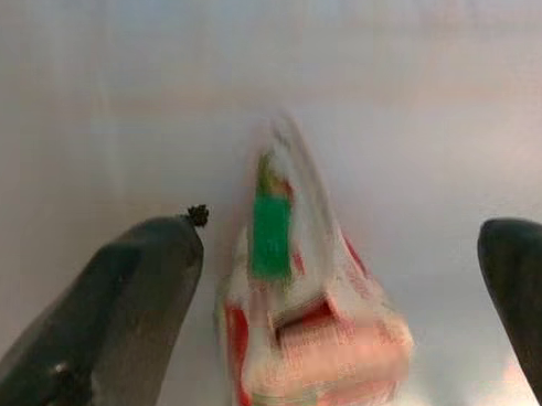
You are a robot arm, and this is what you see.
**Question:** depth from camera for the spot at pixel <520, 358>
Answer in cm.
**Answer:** Around 8 cm.

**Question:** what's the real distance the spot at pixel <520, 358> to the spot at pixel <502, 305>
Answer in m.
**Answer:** Straight line: 0.01 m.

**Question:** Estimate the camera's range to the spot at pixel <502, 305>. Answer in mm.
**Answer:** Its depth is about 87 mm.

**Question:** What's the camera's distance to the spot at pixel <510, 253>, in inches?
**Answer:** Roughly 3 in from the viewpoint.

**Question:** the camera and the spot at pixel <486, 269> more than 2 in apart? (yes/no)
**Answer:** Yes.

